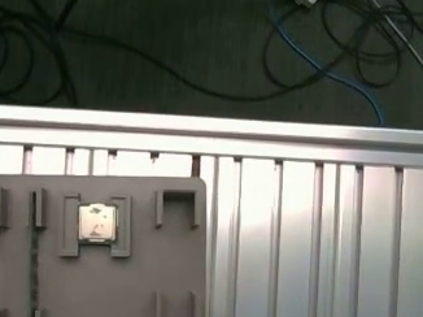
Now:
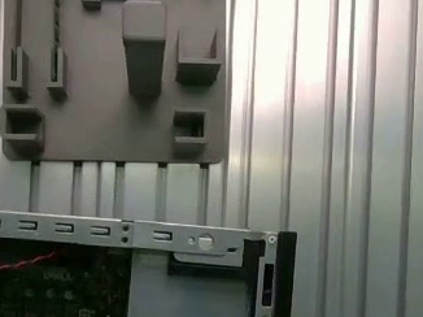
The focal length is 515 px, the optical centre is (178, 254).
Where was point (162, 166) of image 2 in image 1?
out of view
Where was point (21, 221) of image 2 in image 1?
out of view
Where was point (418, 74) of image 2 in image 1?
[398, 310]
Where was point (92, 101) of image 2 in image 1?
out of view
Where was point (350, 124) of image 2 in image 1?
out of view
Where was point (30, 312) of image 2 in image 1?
out of view
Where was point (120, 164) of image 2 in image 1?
out of view
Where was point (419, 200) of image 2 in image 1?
out of view
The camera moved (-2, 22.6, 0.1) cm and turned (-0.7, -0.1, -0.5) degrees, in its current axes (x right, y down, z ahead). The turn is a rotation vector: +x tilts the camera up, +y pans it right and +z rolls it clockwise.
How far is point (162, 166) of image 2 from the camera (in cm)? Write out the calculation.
Match in image 1: out of view, so can't triangulate
Depth ≈ 48.9 cm
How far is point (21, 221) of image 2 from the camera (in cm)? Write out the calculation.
Match in image 1: out of view, so can't triangulate
Depth ≈ 31.0 cm
